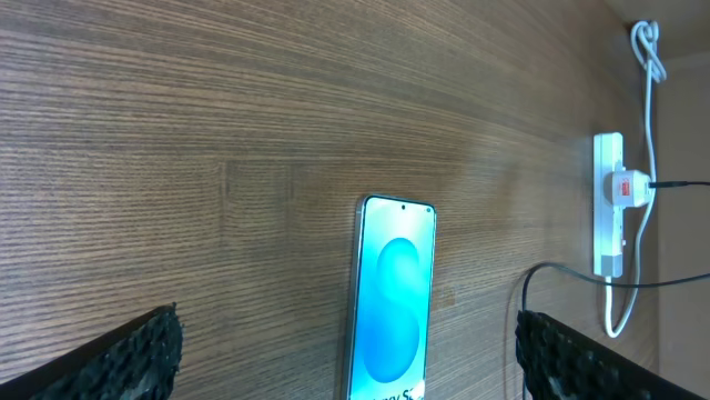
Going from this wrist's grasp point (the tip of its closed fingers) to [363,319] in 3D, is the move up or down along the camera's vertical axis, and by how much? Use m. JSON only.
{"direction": "down", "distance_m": 0.039}

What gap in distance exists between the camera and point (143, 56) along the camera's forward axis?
0.154 m

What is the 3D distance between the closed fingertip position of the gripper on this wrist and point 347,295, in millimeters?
131

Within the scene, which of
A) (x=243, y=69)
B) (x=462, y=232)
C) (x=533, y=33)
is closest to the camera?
(x=243, y=69)

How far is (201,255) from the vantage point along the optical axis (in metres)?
0.169

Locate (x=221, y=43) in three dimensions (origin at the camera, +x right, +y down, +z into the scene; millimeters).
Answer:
(-66, -77, 176)

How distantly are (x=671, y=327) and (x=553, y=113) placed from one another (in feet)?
2.148

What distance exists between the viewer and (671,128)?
0.743 m

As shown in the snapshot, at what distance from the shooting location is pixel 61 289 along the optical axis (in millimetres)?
136

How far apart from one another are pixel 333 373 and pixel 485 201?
20.0 centimetres

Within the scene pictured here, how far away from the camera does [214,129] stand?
173 millimetres

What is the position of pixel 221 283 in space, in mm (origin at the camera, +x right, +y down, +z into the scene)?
(-65, 40, 174)

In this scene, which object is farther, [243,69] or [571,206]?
[571,206]

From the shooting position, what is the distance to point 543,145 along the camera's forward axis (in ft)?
1.330

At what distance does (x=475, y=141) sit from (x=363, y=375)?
212 millimetres

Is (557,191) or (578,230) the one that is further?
(578,230)

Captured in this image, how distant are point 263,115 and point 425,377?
0.724 ft

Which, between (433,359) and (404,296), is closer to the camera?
(404,296)

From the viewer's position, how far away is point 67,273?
13.7cm

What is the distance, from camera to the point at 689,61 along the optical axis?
28.29 inches

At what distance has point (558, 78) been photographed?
43.7cm

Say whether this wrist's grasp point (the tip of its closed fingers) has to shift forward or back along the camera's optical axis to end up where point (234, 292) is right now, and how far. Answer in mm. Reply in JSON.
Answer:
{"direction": "forward", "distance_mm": 83}

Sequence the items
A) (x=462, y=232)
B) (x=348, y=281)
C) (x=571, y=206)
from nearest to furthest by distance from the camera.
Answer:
(x=348, y=281), (x=462, y=232), (x=571, y=206)

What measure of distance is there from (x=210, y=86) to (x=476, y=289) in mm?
264

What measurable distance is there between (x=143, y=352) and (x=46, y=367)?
0.065 feet

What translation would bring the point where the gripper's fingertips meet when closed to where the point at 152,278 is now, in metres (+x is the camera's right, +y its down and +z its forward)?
(-0.088, 0.000, 0.060)

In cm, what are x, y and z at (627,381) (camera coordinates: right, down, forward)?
(4.7, 3.1, 6.1)
